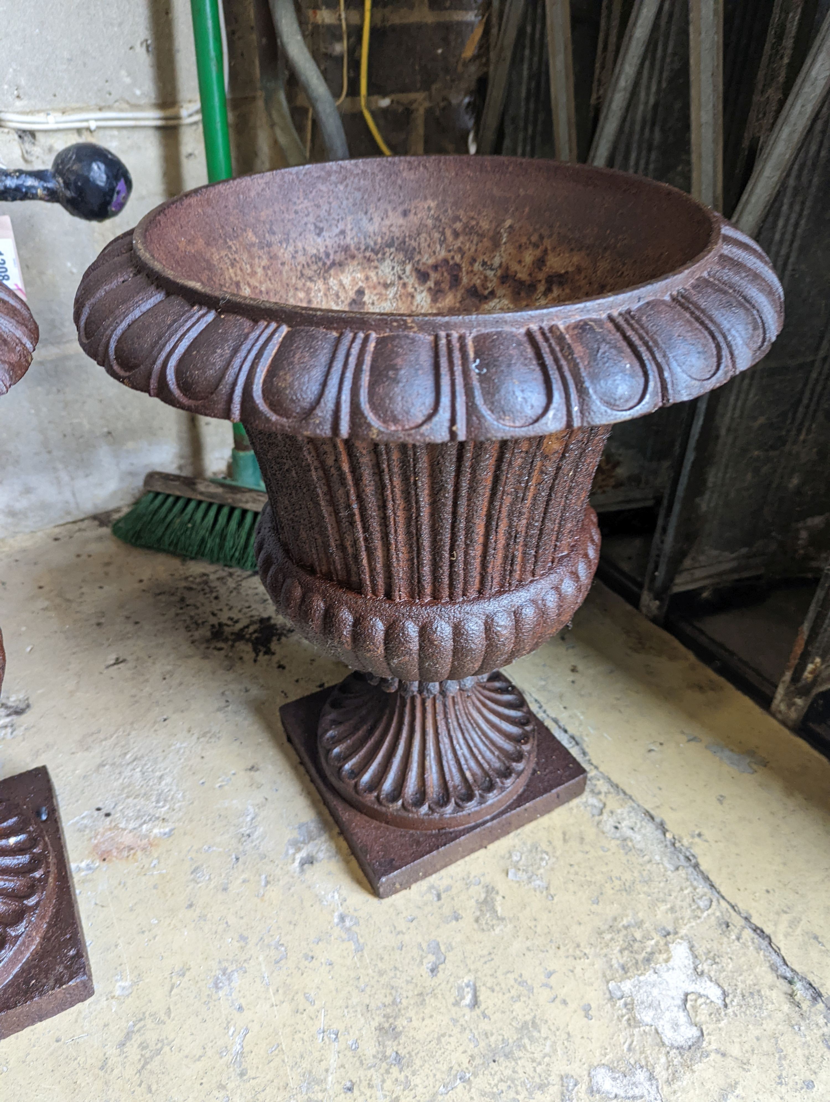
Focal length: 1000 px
What's the z-distance of the square cast iron base plate at 421,845 from the camera?
A) 1.331 m
B) 0.787 m

B) 0.787 m

Give me the range from the camera to the urn's flared rim at 428,349.
A) 0.787 m
B) 0.515 m

B) 0.515 m

Out of the spot at 672,54 and the spot at 641,641, which is closer in?
A) the spot at 672,54
B) the spot at 641,641

A) the spot at 672,54

Not the pixel distance, the real one: how far is the urn's flared rim at 428,349 from the square cast iron base plate at 421,845?
A) 2.043 m
B) 0.433 m
C) 0.940 m
D) 0.199 m

B) 0.433 m

The spot at 31,509 or the spot at 424,176: which one is nearer the camera?
A) the spot at 424,176
B) the spot at 31,509

A) the spot at 424,176

